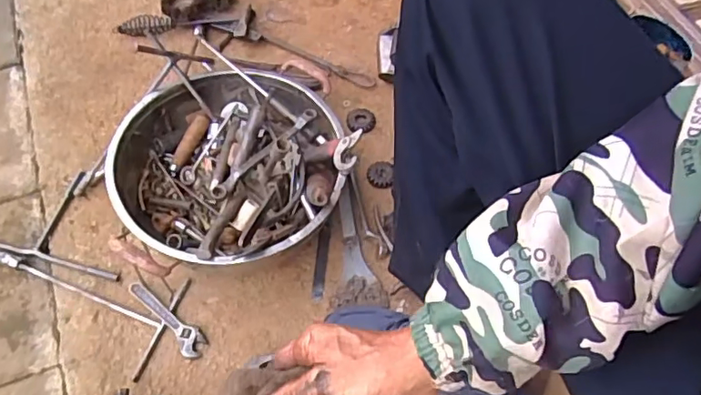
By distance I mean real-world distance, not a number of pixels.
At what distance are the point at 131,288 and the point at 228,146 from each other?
9.94 inches

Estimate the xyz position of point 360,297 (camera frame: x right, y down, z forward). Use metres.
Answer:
(0.015, 0.142, 0.802)

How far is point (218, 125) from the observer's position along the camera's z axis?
872mm

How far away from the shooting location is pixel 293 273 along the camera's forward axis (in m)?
0.837

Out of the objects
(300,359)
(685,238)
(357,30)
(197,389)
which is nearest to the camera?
(685,238)

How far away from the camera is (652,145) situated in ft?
1.173

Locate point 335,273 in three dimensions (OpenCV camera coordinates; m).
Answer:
(-0.022, 0.113, 0.831)

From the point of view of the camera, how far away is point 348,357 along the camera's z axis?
1.304 ft

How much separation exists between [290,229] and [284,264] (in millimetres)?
122

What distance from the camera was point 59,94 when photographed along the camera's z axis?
1061mm

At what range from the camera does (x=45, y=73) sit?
3.607 ft

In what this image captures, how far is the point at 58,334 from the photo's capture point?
0.804 meters

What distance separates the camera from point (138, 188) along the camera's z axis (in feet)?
2.780

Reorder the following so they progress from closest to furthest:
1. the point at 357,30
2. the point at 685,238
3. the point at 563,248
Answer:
the point at 685,238 < the point at 563,248 < the point at 357,30

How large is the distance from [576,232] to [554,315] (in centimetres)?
5.6

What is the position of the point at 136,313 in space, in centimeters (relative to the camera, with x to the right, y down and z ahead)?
(-31.0, 16.8, 81.1)

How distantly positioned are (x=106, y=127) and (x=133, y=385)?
0.477 metres

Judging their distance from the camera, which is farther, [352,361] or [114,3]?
[114,3]

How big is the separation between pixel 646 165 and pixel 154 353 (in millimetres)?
672

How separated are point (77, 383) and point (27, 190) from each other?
14.58 inches

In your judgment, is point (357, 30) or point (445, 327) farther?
point (357, 30)

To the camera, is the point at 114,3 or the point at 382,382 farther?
the point at 114,3

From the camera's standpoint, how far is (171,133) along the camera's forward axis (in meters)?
0.891
